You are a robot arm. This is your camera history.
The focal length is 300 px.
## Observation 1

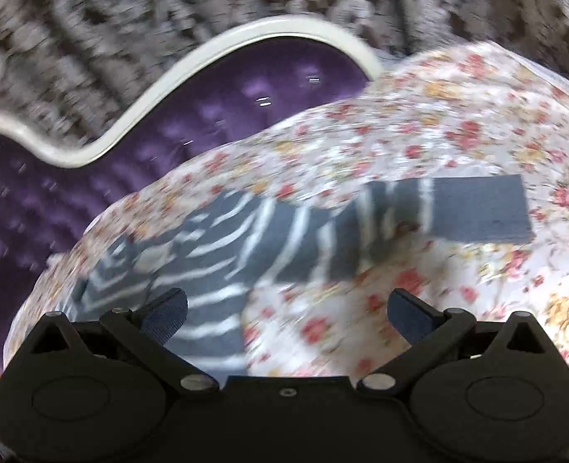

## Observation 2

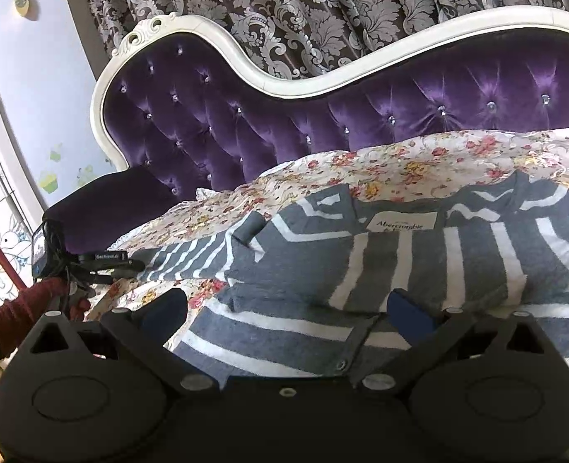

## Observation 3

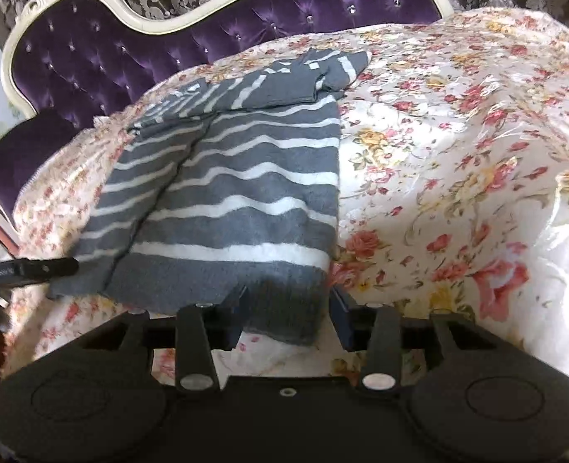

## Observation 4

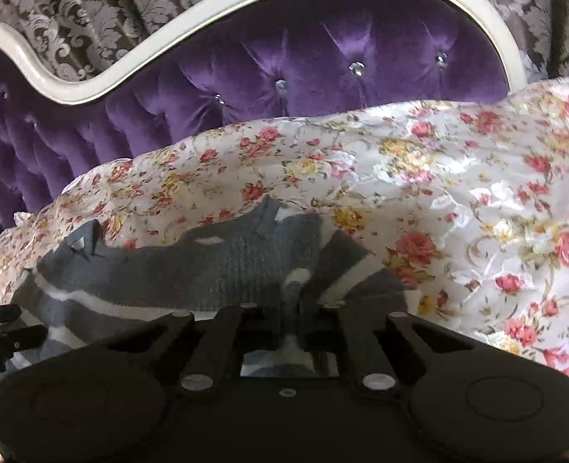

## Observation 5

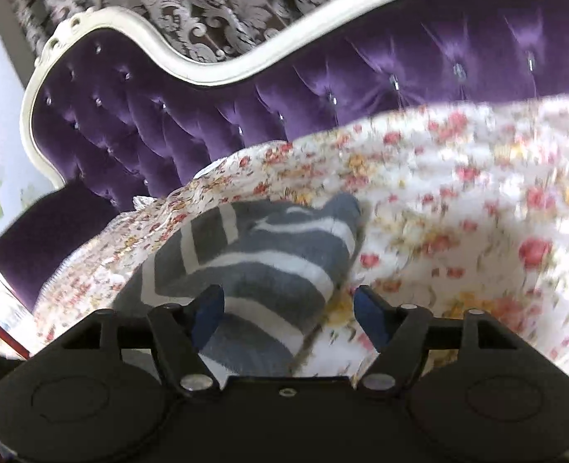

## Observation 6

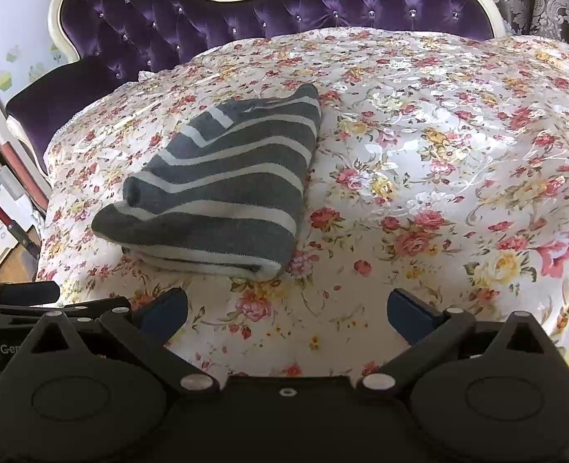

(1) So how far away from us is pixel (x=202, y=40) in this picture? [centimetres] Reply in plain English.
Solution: 73.5 cm, roughly.
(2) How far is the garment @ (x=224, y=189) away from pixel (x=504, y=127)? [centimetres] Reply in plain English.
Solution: That's roughly 29.3 cm.
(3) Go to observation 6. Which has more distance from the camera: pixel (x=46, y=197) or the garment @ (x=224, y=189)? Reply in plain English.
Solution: Pixel (x=46, y=197) sits farther back.
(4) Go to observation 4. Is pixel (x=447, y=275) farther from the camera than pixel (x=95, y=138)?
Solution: no
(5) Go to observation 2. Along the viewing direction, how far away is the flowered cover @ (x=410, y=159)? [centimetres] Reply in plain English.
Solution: Maybe 42.9 cm.
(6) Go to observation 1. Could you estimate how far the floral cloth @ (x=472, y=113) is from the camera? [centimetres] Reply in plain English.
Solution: 31.3 cm.
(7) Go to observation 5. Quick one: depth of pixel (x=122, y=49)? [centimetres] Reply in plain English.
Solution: Roughly 51.9 cm.
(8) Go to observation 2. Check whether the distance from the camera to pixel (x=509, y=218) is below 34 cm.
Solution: yes
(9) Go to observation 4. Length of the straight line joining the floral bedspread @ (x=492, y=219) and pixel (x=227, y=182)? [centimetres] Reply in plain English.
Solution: Approximately 23.4 cm.
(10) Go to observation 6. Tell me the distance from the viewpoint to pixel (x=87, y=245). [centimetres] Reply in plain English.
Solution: It's 30.1 cm away.
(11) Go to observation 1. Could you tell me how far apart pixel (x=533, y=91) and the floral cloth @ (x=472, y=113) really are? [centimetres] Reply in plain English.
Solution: Roughly 10.8 cm in a straight line.
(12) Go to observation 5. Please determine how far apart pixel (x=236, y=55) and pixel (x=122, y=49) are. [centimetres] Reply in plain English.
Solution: Straight line: 26.9 cm.
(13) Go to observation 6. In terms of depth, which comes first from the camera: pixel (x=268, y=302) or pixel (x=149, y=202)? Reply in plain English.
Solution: Pretty sure it's pixel (x=268, y=302).
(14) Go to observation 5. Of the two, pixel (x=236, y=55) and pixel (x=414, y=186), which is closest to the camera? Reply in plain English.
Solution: Pixel (x=414, y=186) is closer to the camera.
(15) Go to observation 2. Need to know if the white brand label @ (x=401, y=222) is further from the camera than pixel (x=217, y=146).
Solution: no
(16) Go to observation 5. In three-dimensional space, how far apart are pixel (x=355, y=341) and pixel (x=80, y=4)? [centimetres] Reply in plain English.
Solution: The distance is about 93.9 cm.
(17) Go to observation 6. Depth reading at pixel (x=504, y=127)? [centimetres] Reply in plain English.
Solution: About 25.6 cm.
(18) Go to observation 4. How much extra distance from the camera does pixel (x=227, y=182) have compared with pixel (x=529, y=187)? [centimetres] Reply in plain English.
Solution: Approximately 13.2 cm.
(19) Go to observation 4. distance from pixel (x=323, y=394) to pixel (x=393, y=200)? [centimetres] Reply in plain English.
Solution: I'd say 17.1 cm.
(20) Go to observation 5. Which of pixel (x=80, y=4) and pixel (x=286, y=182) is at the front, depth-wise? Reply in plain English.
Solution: Going with pixel (x=286, y=182).
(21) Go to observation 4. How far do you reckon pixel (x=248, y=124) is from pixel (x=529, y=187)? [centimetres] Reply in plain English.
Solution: 30.3 cm
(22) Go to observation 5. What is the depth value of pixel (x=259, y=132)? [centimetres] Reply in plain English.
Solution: 49.8 cm or so.
